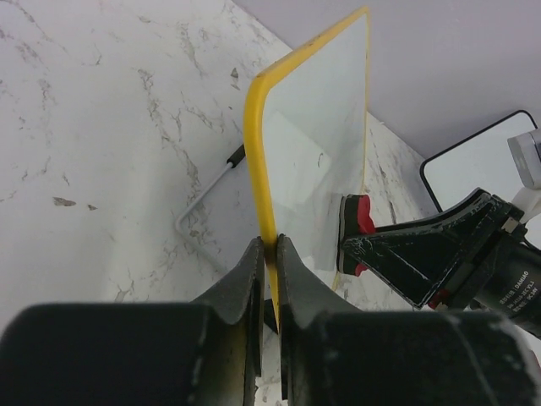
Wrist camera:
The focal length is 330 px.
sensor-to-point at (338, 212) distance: 11.2 inches
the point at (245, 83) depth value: 15.6 inches
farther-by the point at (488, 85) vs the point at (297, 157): 16.9 inches
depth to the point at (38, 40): 9.4 inches
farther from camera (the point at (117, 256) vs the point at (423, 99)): the point at (423, 99)
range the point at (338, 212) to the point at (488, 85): 19.8 inches
